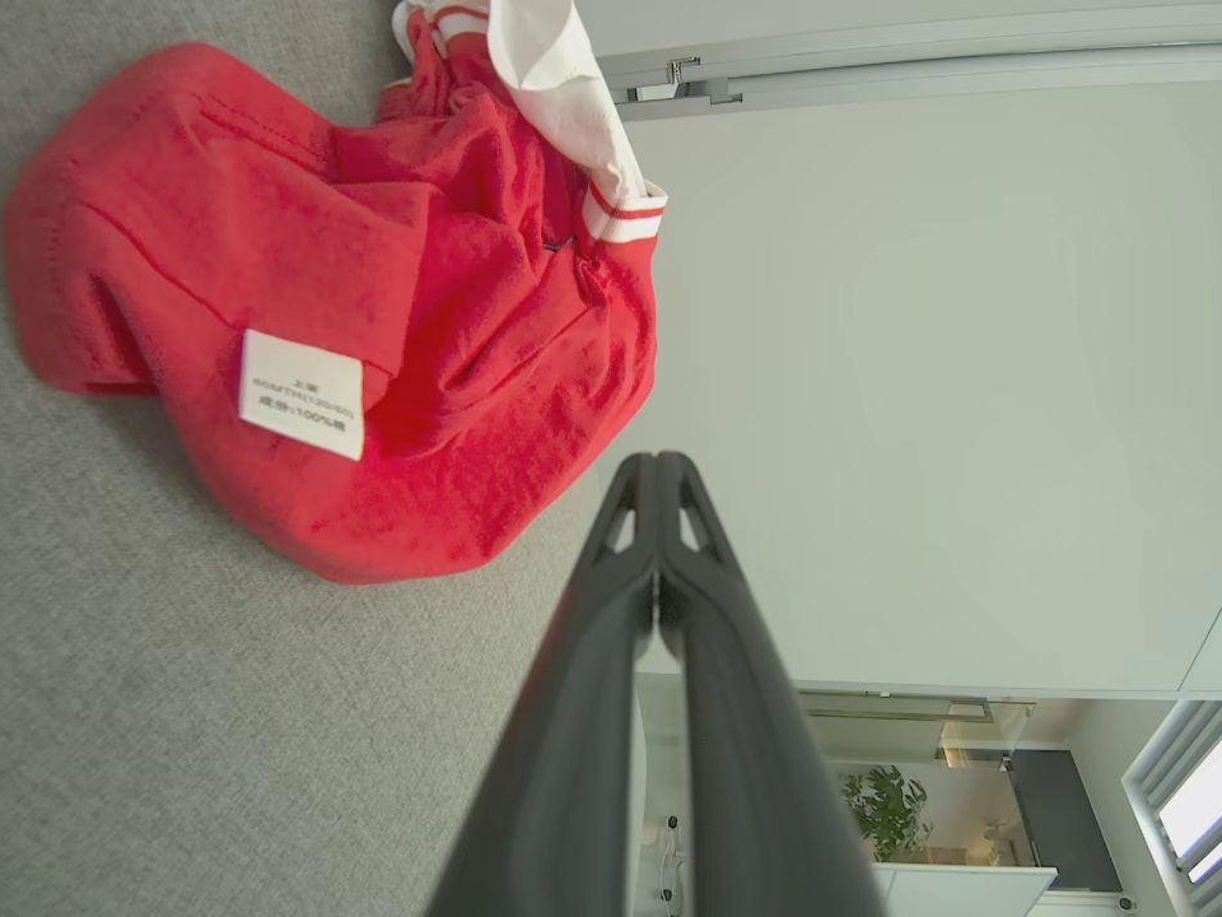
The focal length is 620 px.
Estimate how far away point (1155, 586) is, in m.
0.86
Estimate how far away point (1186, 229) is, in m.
0.62
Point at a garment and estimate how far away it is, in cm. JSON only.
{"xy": [330, 282], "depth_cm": 14.0}
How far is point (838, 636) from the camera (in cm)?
100.6
